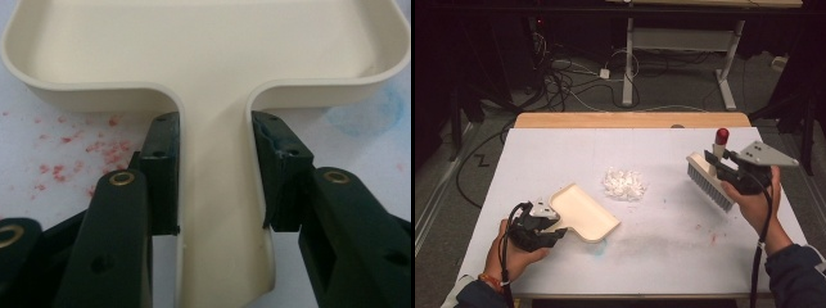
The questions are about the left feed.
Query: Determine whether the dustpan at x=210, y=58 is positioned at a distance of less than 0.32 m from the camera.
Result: yes
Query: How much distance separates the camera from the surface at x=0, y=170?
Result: It's 0.133 m away.
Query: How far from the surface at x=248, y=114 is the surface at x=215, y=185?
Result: About 0.027 m.
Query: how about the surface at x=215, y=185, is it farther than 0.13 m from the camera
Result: no
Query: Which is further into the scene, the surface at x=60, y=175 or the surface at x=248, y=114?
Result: The surface at x=60, y=175 is the more distant one.
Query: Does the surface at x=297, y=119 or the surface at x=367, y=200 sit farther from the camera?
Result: The surface at x=297, y=119 is deeper.
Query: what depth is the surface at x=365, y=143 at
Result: The camera is 0.142 m from the surface at x=365, y=143.
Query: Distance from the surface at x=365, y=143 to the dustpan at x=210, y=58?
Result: About 0.088 m apart.
